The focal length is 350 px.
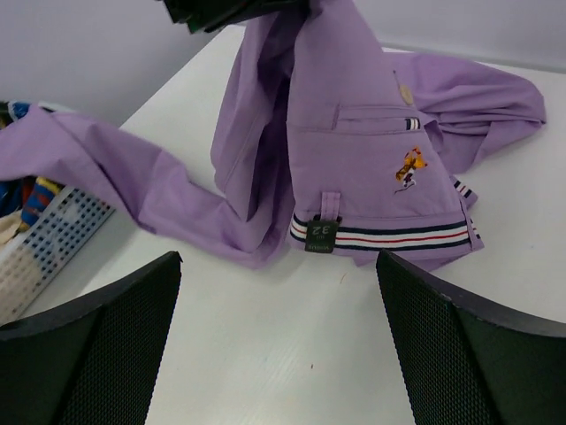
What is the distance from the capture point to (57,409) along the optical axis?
0.231 ft

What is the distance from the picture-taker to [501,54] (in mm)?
517

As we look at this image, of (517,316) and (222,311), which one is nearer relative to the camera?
(517,316)

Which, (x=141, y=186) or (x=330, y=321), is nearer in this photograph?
(x=330, y=321)

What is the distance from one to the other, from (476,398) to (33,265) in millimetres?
510

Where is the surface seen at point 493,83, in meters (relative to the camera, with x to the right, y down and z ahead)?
(0.258, -0.158, 0.417)

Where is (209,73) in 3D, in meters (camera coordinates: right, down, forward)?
(-0.143, -0.277, 0.684)

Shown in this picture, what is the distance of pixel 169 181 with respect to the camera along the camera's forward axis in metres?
0.48

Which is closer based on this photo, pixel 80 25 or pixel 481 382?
pixel 481 382

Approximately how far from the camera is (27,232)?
40.3 cm

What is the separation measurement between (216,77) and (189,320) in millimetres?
471

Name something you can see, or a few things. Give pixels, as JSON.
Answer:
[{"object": "striped waistband", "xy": [381, 235]}, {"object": "raised fabric", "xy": [345, 134]}]

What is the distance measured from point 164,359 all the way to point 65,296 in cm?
19.1

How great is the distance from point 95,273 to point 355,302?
0.35 metres

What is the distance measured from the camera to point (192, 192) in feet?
1.53

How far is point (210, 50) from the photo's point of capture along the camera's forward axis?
734 mm

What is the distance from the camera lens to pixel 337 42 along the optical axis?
0.648ft

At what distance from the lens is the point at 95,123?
17.42 inches
